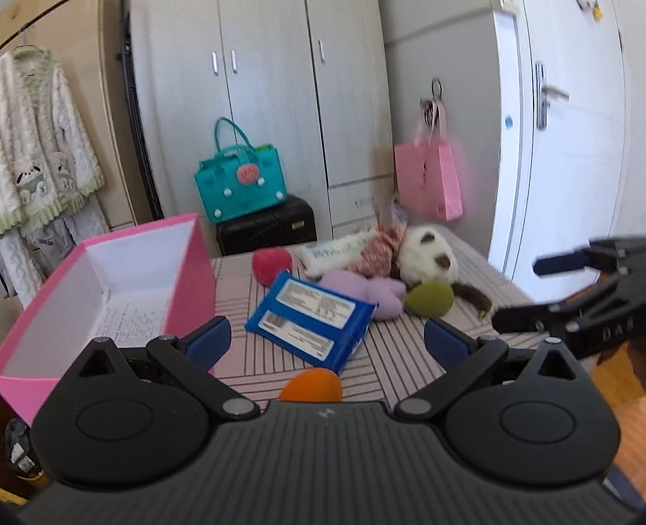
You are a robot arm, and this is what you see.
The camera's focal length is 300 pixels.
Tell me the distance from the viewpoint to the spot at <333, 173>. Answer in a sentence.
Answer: I'd estimate 126.6 cm.
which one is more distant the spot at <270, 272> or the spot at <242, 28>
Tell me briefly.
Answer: the spot at <242, 28>
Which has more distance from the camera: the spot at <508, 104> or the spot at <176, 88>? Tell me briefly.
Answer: The spot at <176, 88>, by depth.
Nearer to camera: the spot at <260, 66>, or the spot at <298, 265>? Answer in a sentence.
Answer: The spot at <298, 265> is in front.
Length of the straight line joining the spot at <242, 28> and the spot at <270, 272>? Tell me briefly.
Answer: Roughly 101.4 cm in a straight line.
